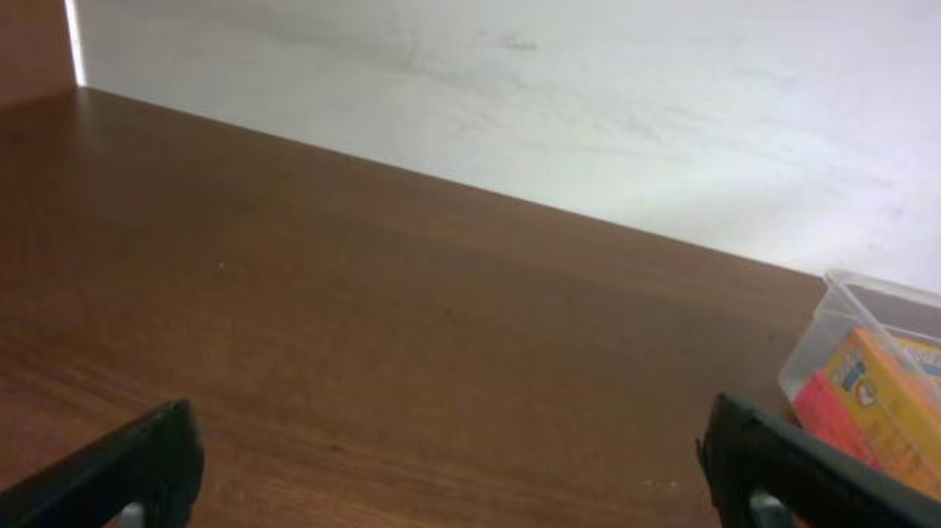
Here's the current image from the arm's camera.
1. How much reach is still needed along the approach axis to get level with the box at [875, 382]? [centimetres]
About 18 centimetres
2. left or right to line up w/ the box at [875, 382]?
Right
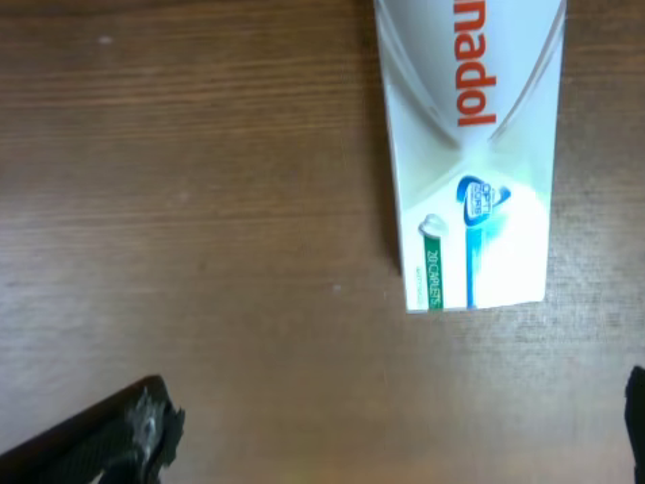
3. How much reach is still needed along the approach axis to get level with the white carton at [469, 49]? [centimetres]
About 6 centimetres
4. left or right to line up w/ the white carton at [469, 49]?
Right
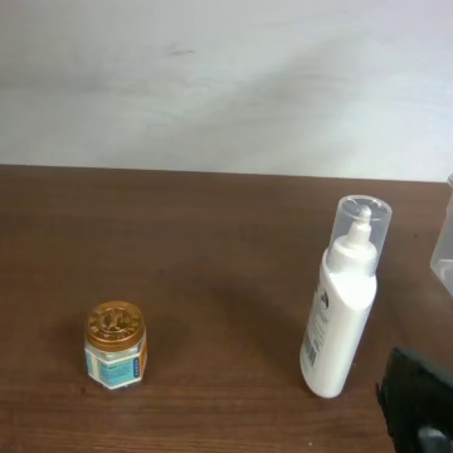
5. How much reach is still needed along the approach axis to get level with the jar at [116, 351]? [centimetres]
About 13 centimetres
6. left or right to line up w/ the white bottle at [347, 283]?
Right
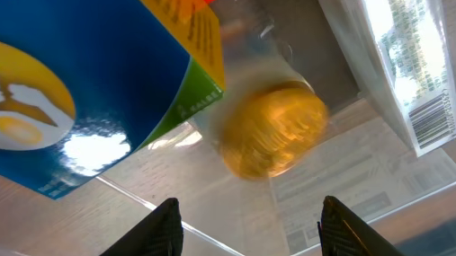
7. left or right to line up w/ the yellow circle at [20, 105]?
Left
